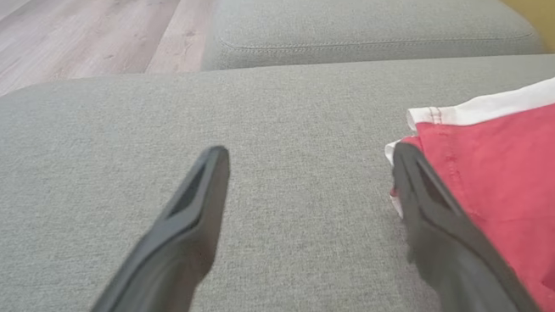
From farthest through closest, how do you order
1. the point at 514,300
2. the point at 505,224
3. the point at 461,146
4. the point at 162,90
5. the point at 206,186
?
the point at 162,90 > the point at 461,146 > the point at 505,224 > the point at 206,186 > the point at 514,300

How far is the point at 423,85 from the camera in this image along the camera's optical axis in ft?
1.29

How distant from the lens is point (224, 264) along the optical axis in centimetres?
24.0

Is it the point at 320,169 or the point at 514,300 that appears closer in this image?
the point at 514,300

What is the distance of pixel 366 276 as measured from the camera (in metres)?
0.23

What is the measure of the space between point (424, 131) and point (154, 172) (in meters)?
0.19

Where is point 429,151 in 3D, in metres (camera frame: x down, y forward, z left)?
(-0.002, 0.213, -0.080)

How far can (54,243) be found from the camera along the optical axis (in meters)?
0.26

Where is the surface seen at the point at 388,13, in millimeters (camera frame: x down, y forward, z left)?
(-229, 640, -178)

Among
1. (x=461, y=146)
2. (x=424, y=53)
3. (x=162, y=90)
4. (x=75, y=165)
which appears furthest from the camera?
(x=424, y=53)

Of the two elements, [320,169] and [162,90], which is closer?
[320,169]

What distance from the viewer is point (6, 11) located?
186.1cm

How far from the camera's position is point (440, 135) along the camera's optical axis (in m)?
0.22

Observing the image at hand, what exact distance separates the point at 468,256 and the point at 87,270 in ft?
0.74

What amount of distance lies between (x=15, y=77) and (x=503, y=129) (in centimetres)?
145.3

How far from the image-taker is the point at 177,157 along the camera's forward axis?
31.9 centimetres

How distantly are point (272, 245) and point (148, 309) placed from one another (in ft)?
0.60

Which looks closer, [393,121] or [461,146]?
[461,146]

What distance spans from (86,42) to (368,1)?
122.2cm

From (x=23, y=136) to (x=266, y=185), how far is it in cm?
23.1

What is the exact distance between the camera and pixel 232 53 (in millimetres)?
618

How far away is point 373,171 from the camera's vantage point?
0.947 ft

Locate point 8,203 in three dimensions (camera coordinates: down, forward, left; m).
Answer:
(0.032, 0.297, 0.184)
